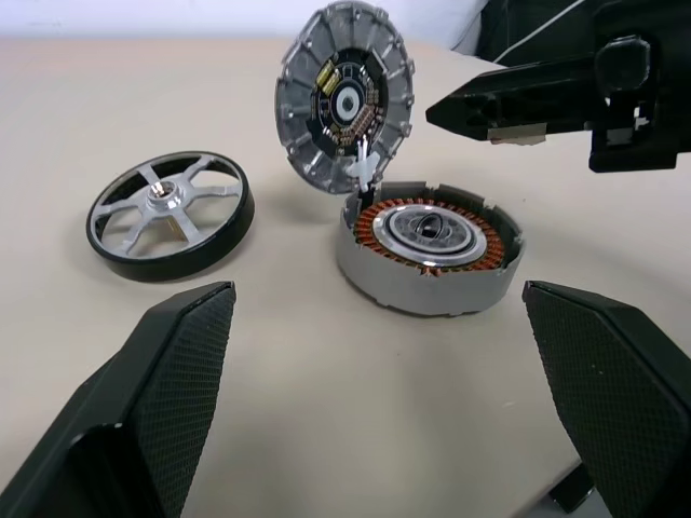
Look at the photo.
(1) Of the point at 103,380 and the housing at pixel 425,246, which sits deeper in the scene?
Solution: The housing at pixel 425,246
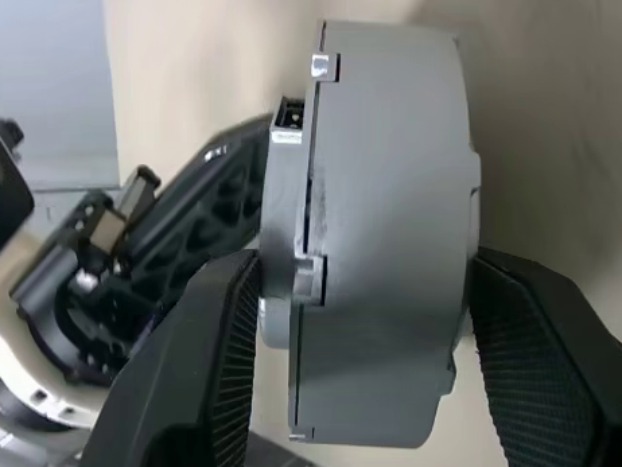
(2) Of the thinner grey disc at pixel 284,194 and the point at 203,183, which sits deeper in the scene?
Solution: The point at 203,183
